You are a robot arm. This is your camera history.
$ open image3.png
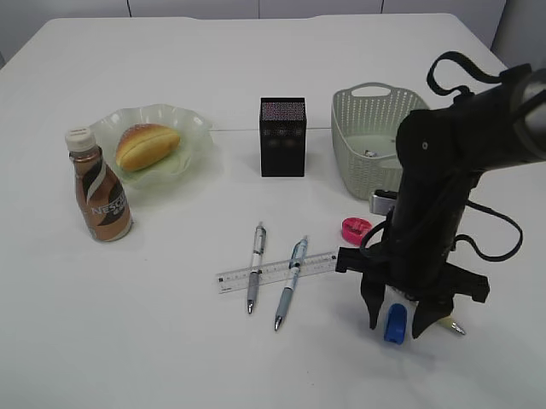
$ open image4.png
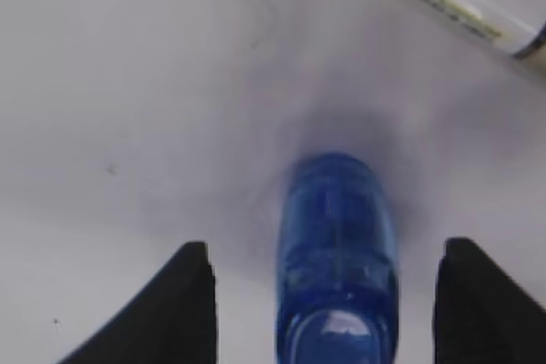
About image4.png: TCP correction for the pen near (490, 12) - right 2.6 centimetres and up 4.6 centimetres
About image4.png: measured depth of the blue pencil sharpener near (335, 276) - 9.9 centimetres
